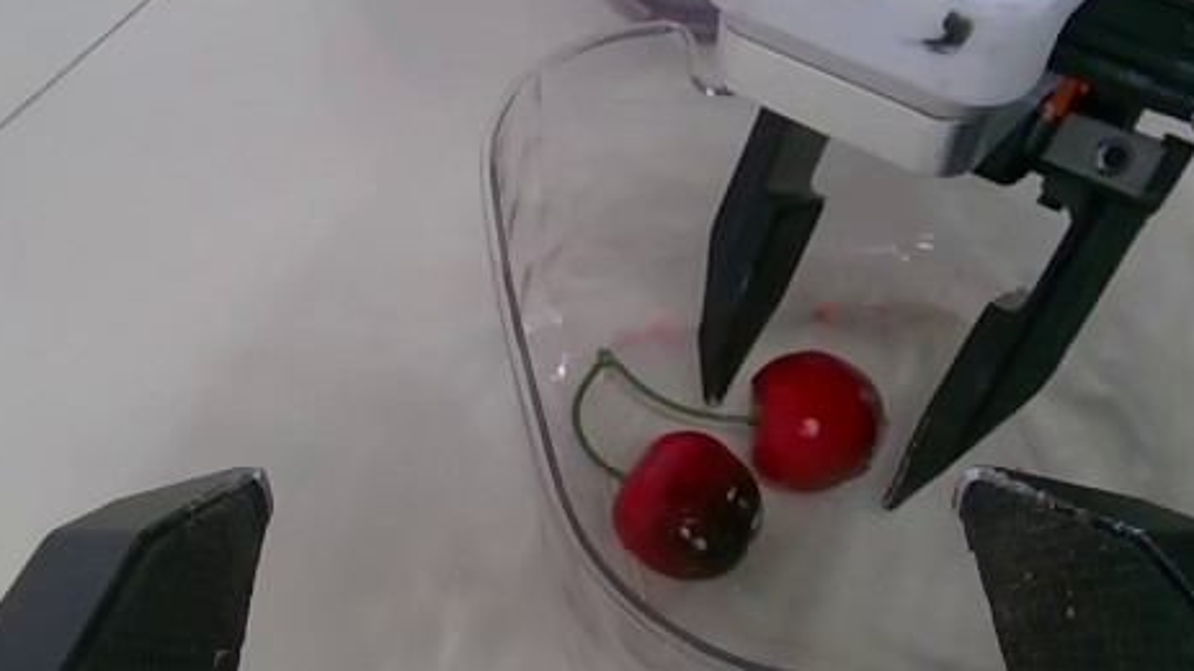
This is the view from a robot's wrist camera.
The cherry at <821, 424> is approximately 27mm in width.
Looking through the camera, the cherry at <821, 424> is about 213mm away.
